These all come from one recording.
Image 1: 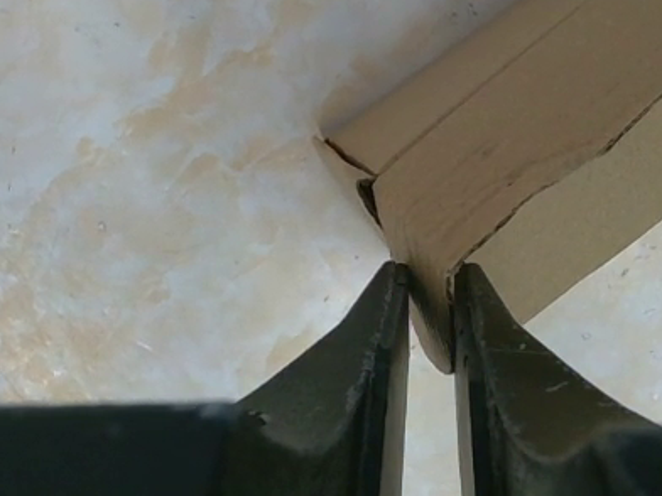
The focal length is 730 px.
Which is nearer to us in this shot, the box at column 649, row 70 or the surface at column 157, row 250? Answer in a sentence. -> The box at column 649, row 70 is in front.
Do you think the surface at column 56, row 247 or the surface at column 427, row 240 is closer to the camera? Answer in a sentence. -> That would be the surface at column 427, row 240.
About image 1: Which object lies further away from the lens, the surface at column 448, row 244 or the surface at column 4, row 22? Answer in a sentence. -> The more distant is the surface at column 4, row 22.
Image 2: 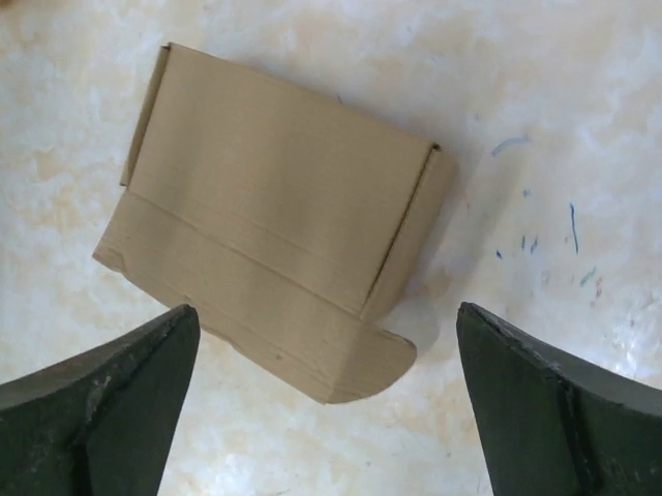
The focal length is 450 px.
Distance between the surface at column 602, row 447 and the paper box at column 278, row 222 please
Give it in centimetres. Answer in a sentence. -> My estimate is 18.7 centimeters.
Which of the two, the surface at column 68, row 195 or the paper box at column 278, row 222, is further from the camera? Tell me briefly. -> Probably the surface at column 68, row 195.
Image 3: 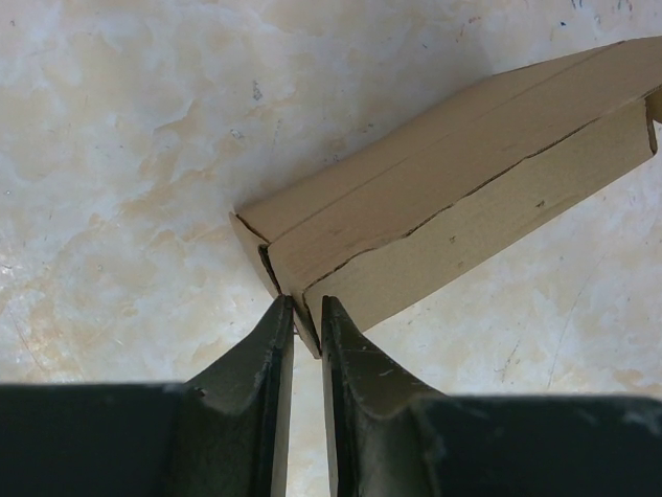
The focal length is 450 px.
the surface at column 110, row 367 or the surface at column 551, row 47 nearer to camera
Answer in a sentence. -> The surface at column 110, row 367 is closer.
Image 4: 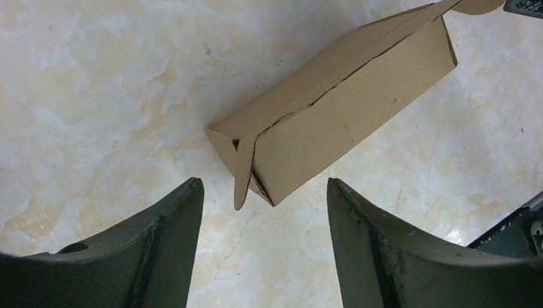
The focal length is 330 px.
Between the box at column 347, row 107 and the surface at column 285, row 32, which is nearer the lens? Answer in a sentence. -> That's the box at column 347, row 107.
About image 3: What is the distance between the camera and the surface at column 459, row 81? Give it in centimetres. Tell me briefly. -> 27.4 centimeters or so.
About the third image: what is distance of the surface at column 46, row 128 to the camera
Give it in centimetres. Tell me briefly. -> Somewhere near 21.6 centimeters.
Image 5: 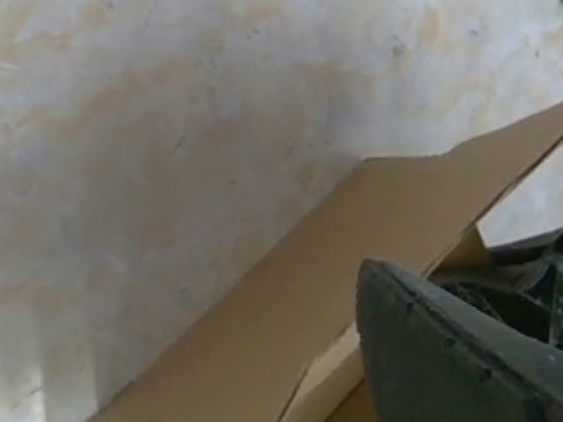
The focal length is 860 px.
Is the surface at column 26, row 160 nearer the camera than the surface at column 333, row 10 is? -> Yes.
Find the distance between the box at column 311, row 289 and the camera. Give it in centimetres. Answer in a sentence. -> Its depth is about 34.9 centimeters.
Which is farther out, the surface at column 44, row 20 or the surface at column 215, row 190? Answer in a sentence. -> It would be the surface at column 215, row 190.
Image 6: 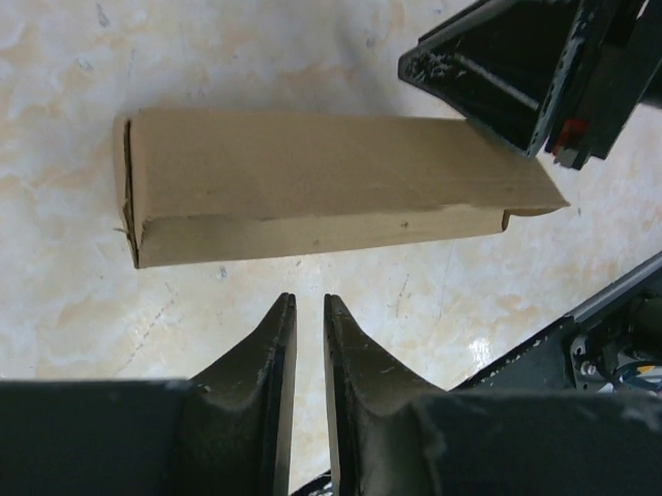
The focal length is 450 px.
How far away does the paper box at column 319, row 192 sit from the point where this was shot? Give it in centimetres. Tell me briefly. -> Depth: 14.6 centimeters.
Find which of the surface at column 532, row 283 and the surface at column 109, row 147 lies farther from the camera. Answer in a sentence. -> The surface at column 532, row 283 lies farther out.
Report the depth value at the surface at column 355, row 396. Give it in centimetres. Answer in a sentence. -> That's 6.8 centimeters.
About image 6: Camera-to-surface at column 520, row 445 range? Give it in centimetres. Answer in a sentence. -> It's about 3.1 centimeters away.
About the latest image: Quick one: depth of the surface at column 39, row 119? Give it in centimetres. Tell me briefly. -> Depth: 20.6 centimeters.
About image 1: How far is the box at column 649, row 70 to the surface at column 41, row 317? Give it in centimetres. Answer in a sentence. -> The distance is about 20.6 centimeters.
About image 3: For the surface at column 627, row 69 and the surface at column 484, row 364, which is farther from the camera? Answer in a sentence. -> My answer is the surface at column 484, row 364.
